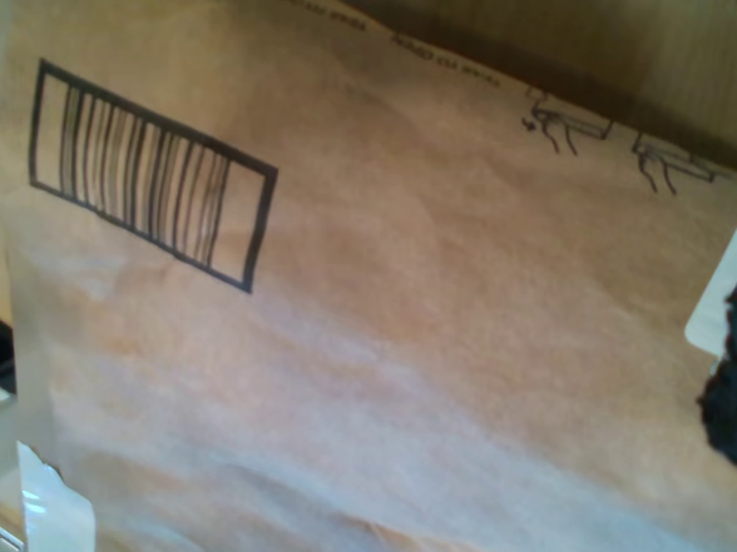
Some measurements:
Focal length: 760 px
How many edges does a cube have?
Twelve edges
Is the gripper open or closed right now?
It can't be told from this photo, because no gripper jaws are clearly visible.
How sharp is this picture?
The picture is rather soft and blurry, so fine details are hard to make out.
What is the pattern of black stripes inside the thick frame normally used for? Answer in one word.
Scanning
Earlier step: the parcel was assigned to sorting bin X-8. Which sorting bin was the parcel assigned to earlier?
Bin X-8
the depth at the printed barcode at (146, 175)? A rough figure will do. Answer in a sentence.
The printed barcode at (146, 175) is at a depth of 201 millimetres.
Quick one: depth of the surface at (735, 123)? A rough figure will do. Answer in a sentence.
The camera is separated from the surface at (735, 123) by 225 millimetres.
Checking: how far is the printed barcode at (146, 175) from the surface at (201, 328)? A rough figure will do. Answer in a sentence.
distance from the printed barcode at (146, 175) to the surface at (201, 328) is roughly 49 millimetres
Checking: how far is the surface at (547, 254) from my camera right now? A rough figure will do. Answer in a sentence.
The surface at (547, 254) lies at roughly 166 millimetres from the camera.
